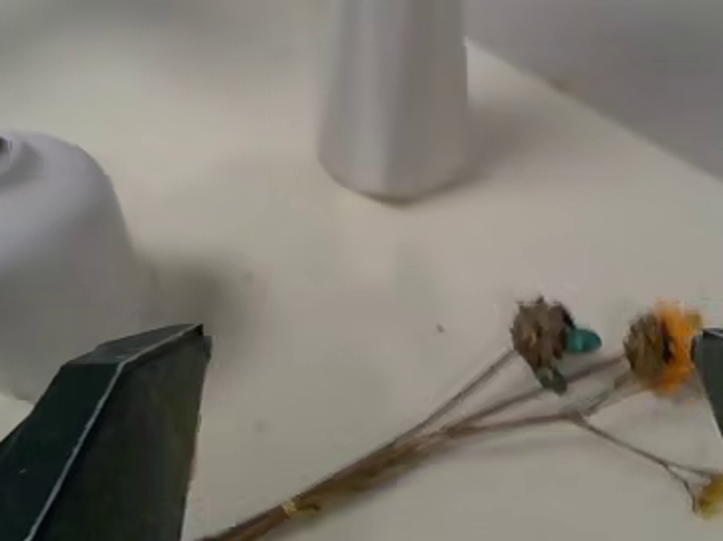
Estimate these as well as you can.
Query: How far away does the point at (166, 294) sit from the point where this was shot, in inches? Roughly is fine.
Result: 14
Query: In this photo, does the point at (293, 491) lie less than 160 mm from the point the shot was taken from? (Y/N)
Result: N
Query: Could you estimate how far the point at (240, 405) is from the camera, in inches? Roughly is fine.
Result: 12
